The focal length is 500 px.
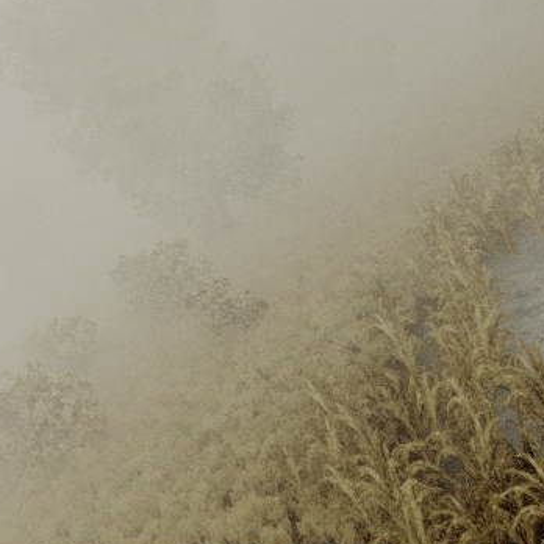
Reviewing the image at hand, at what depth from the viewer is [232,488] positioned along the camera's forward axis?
30.6ft

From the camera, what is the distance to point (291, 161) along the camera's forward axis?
25886mm

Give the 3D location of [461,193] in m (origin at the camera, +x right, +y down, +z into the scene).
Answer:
(4.95, -2.11, 14.32)

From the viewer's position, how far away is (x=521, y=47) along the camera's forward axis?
34568 mm

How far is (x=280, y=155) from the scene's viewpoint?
26014mm

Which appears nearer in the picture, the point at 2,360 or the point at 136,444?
the point at 136,444

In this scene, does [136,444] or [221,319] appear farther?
[221,319]

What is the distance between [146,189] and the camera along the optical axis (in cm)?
2709

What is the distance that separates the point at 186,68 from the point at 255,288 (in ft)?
58.7

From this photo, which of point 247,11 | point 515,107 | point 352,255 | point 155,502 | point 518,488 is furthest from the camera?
point 247,11

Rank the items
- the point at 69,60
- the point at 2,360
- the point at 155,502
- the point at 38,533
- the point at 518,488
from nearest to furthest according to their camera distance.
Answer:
1. the point at 518,488
2. the point at 155,502
3. the point at 38,533
4. the point at 69,60
5. the point at 2,360

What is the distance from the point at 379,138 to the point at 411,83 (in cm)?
1874

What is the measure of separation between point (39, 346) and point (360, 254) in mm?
15078

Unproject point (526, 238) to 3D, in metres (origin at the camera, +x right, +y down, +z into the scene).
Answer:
(6.09, -0.82, 13.33)

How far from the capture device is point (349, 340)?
12.0 m

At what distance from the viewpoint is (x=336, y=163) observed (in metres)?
30.6

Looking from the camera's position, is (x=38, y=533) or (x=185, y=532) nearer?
(x=185, y=532)

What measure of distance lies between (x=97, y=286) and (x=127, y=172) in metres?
11.5

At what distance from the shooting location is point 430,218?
12.2 meters

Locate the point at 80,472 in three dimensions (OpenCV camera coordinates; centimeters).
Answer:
(-506, 528, 1249)

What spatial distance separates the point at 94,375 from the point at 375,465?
1467 centimetres

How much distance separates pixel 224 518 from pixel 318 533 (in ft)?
6.23
